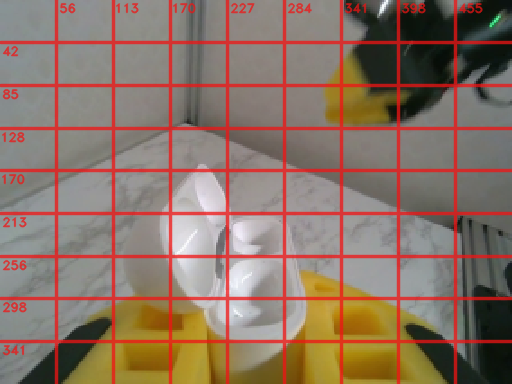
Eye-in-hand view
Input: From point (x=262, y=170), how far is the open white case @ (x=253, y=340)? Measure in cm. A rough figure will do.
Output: It's about 67 cm.
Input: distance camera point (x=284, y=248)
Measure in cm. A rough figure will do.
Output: 8 cm or so.
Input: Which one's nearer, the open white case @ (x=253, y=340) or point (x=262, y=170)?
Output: The open white case @ (x=253, y=340), by the look of it.
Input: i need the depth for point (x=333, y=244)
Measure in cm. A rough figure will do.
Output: Depth: 56 cm.
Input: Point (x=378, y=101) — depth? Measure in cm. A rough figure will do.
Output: Point (x=378, y=101) sits about 29 cm away.
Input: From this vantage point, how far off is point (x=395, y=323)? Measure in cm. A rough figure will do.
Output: It's roughly 6 cm from the lens.
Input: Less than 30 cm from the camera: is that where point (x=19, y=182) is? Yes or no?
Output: no
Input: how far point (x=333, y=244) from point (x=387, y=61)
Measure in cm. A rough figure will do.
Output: Just about 38 cm.
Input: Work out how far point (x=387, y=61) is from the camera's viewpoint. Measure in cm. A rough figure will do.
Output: Roughly 23 cm.
